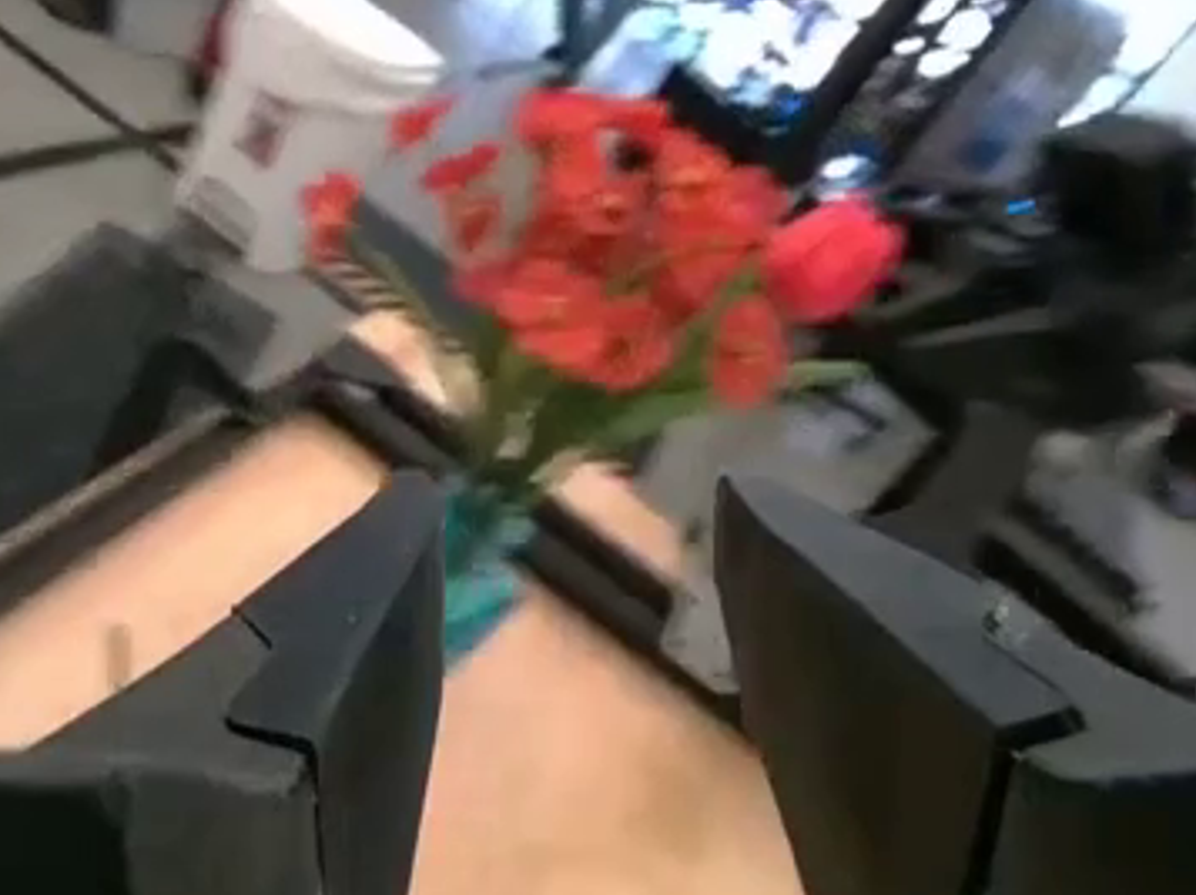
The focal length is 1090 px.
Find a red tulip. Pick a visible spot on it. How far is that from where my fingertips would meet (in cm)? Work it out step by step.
Where the fingertips would meet: at (582, 544), depth ≈ 11.0 cm
Red tulip: at (832, 253), depth ≈ 38.6 cm
Ahead = object depth - fingertip depth = 38.6 - 11.0 = 27.6 cm
Right of the fingertips ≈ 11.5 cm
Down from the fingertips ≈ -5.5 cm
Distance = √(ahead² + right² + down²) = √(27.6² + 11.5² + (-5.5)²) = 30.4 cm
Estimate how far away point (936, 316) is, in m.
0.427
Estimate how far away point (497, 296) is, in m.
0.373
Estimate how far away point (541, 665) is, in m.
0.646
